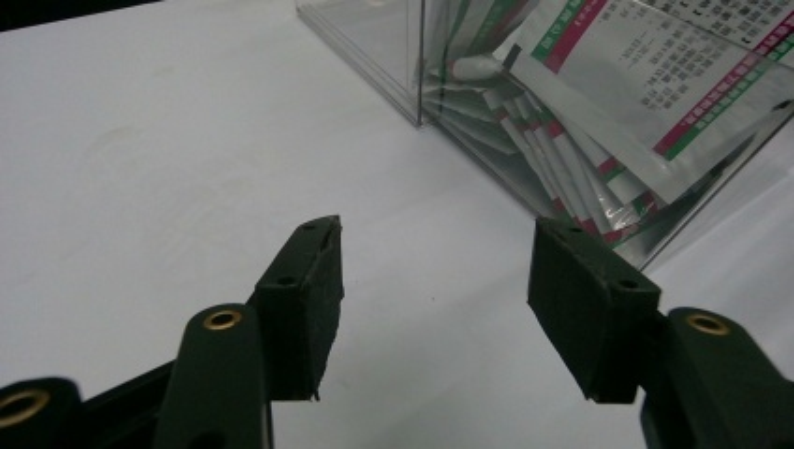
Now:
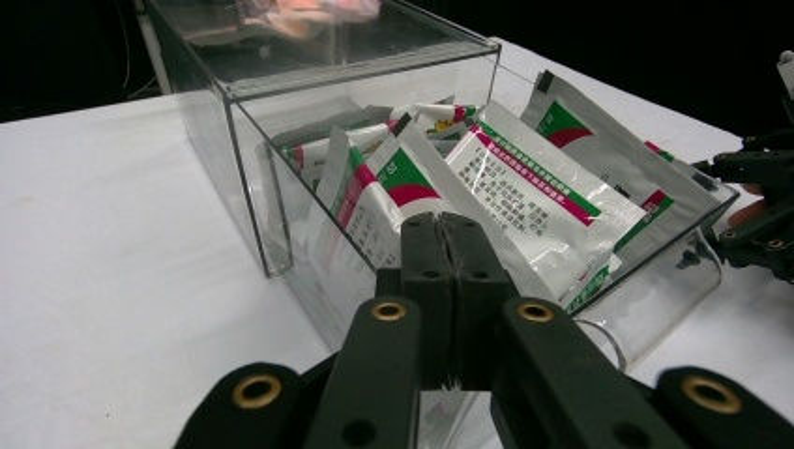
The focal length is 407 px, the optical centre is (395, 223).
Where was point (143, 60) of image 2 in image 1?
out of view
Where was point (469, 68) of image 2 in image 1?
out of view
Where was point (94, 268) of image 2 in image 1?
[251, 122]
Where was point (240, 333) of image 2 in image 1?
[406, 172]
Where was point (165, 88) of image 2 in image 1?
hidden
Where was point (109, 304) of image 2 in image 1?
[275, 149]
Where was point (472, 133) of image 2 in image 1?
out of view
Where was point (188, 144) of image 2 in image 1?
[299, 22]
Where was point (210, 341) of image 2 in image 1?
[379, 177]
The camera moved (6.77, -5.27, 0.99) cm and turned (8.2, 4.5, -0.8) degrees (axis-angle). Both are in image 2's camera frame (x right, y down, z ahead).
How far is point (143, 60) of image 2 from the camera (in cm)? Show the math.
Same point in image 1: out of view, so can't triangulate
Depth by eye ≈ 154.3 cm
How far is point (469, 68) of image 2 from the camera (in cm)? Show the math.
Same point in image 1: out of view, so can't triangulate
Depth by eye ≈ 22.4 cm
